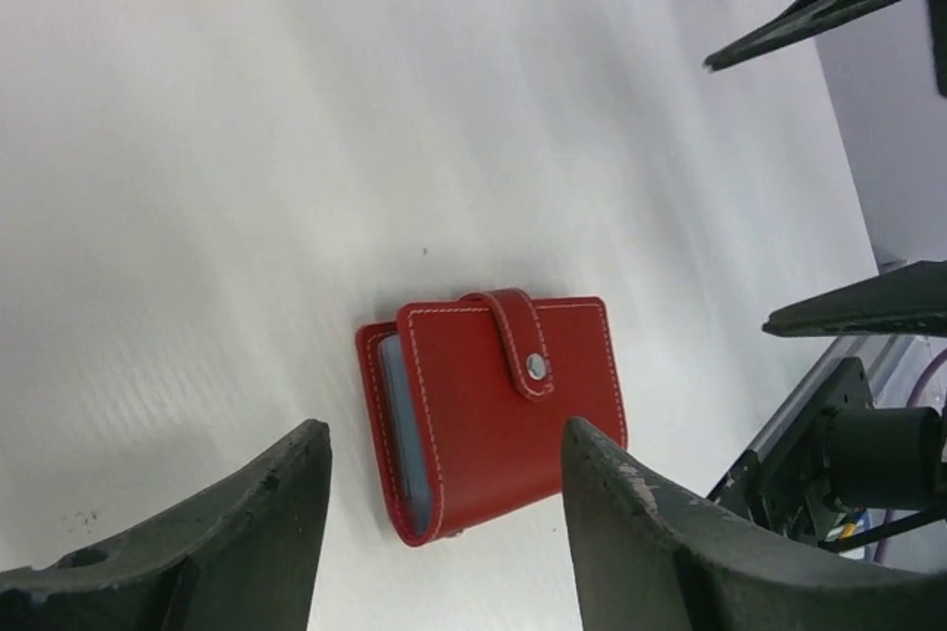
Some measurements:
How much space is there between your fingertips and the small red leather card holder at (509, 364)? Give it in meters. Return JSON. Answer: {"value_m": 0.076}
